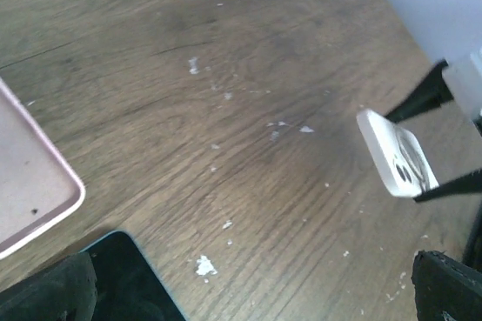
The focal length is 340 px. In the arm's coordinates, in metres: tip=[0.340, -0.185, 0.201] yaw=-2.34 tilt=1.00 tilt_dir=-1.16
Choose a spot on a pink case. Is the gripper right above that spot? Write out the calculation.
Pink case: pixel (25, 188)
Where the gripper would land: (119, 299)
Offset right in the picture ≈ -0.073 m
Offset up in the picture ≈ 0.070 m
Picture right, in the arm's axes = (cos(yaw), sin(yaw)) = (cos(-2.34), sin(-2.34)) = (-0.696, -0.718)
Picture up, in the arm's axes = (-sin(yaw), cos(yaw)) = (0.718, -0.696)
Move = offset right · picture right + offset up · picture up = -0.073 · (-0.696, -0.718) + 0.070 · (0.718, -0.696) = (0.101, 0.004) m
New position = tip + move = (0.340, -0.185) + (0.101, 0.004) = (0.441, -0.181) m
Length of the move = √(0.101² + 0.004²) = 0.101 m
Lined up (within 0.02 m)? 0.101 ≥ 0.02, so no
